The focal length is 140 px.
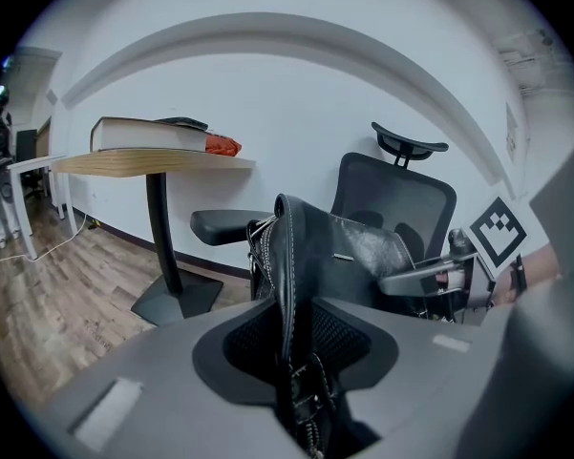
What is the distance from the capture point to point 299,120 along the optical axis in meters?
0.573

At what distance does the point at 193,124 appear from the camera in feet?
0.682

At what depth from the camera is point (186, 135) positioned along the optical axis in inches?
8.62

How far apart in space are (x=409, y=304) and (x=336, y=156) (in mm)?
670

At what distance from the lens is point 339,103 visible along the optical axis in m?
0.534

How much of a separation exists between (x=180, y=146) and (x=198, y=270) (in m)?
0.888

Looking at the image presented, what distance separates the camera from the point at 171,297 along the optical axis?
1.895ft

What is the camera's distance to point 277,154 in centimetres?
63.1

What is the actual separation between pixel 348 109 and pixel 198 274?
4.113ft

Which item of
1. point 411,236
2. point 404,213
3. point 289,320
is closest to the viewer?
point 289,320

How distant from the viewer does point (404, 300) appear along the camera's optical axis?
13.4 centimetres

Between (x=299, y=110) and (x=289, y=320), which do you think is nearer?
(x=289, y=320)

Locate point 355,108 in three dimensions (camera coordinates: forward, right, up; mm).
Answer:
(537, 328, 592)

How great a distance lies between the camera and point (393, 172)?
51.8 centimetres

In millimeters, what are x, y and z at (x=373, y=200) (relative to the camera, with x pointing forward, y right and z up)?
(497, 333, 112)

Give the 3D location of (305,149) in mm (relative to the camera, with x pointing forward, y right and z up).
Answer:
(621, 83, 375)

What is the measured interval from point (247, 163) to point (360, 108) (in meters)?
0.609

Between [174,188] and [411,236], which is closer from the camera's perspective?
[411,236]

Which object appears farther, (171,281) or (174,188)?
(174,188)

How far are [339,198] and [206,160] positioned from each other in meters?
0.455

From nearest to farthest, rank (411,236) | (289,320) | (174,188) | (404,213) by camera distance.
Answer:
(289,320)
(411,236)
(404,213)
(174,188)

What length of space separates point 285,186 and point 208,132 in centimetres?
40.3

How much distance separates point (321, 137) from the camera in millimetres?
599
